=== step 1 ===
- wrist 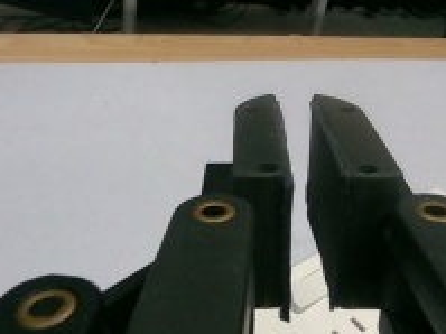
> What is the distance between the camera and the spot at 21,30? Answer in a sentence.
Relative to the camera, the spot at 21,30 sits at a depth of 79.4 in.
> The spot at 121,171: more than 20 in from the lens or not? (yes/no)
No.
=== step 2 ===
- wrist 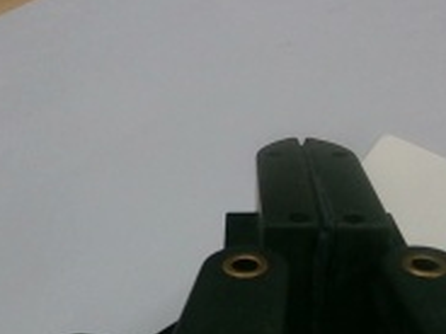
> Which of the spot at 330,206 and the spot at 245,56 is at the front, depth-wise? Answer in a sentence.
When the spot at 330,206 and the spot at 245,56 are compared by distance to the camera, the closer is the spot at 330,206.
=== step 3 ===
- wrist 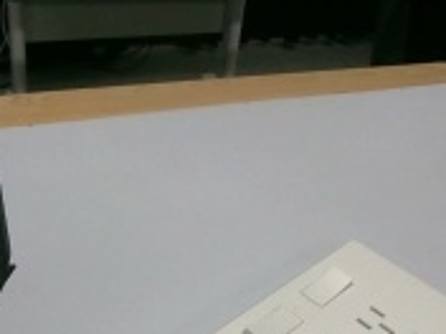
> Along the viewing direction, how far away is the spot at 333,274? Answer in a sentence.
The camera sees the spot at 333,274 at a depth of 11.8 in.
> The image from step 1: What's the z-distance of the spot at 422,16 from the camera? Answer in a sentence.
The camera's distance to the spot at 422,16 comes out to 111.3 in.
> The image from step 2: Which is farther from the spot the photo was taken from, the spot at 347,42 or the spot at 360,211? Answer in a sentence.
Between the spot at 347,42 and the spot at 360,211, the one lying at greater depth is the spot at 347,42.
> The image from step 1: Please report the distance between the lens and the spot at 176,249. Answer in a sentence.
The camera depth at the spot at 176,249 is 2.7 in.
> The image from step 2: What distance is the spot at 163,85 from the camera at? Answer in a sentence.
The camera's distance to the spot at 163,85 comes out to 10.7 in.
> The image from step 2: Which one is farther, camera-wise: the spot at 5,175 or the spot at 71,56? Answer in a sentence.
Depth comparison of the spot at 5,175 and the spot at 71,56: the farther is the spot at 71,56.
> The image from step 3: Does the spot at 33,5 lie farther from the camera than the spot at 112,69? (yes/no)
No.
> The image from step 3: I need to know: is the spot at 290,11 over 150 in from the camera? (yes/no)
No.
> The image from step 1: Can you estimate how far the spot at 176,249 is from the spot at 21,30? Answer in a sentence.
Going straight from the spot at 21,30 to the spot at 176,249 covers 85.9 in.
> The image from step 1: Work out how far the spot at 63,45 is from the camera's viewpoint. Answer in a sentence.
The z-distance from the camera to the spot at 63,45 is 19.8 in.
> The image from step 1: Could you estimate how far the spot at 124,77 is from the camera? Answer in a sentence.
The spot at 124,77 lies at roughly 17.1 in from the camera.
